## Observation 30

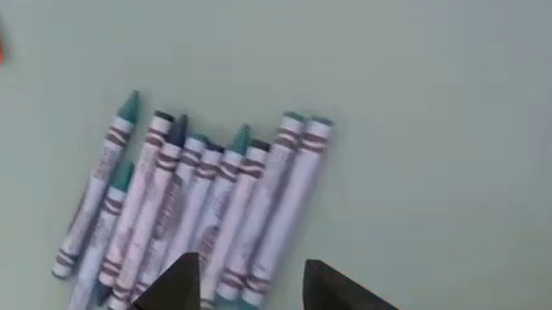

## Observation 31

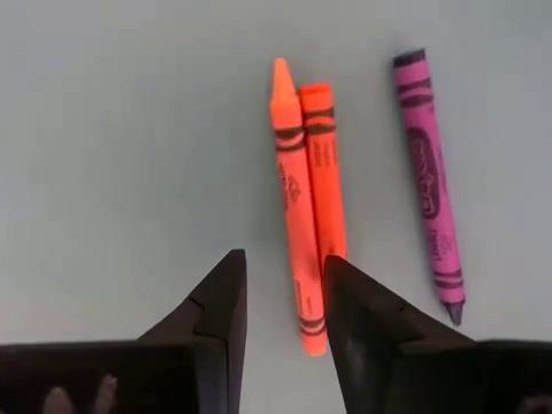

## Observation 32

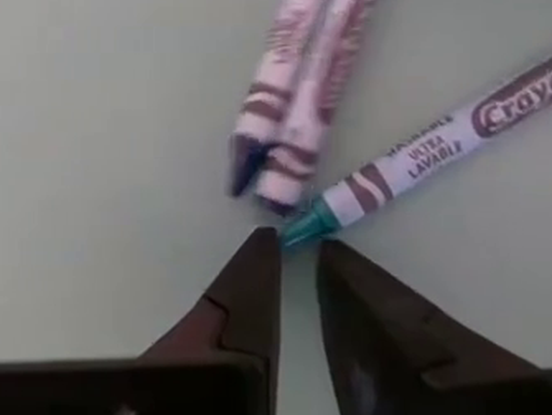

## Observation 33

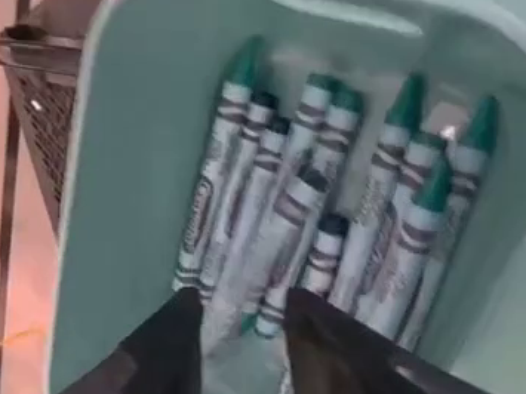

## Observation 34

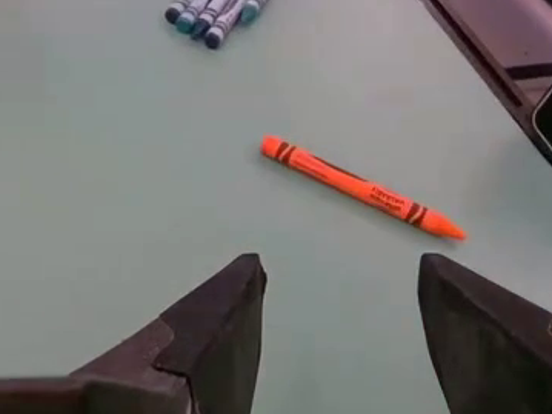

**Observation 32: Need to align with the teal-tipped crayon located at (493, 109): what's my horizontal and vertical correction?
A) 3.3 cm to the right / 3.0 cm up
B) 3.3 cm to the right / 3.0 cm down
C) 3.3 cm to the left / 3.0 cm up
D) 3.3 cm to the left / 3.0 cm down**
A)

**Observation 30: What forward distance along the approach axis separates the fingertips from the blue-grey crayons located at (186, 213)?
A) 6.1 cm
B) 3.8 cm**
A)

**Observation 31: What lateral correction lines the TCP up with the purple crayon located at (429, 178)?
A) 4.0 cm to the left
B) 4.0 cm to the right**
B)

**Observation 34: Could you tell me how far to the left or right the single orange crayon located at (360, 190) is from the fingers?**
1.7 cm to the right

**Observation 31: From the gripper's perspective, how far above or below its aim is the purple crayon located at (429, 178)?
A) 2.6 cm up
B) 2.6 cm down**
A)

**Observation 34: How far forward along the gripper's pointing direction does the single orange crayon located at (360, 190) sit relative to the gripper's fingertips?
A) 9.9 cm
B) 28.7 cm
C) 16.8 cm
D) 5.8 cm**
A)

